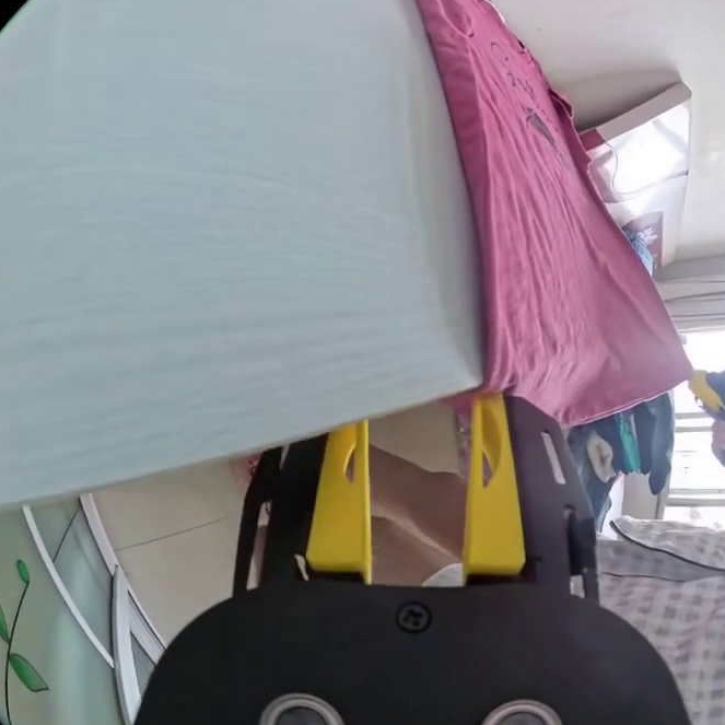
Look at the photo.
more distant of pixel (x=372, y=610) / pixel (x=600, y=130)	pixel (x=600, y=130)
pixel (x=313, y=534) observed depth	68 mm
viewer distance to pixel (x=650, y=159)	550 mm
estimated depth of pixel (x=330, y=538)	66 mm
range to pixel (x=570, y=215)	320 mm
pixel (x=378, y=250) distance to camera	124 mm
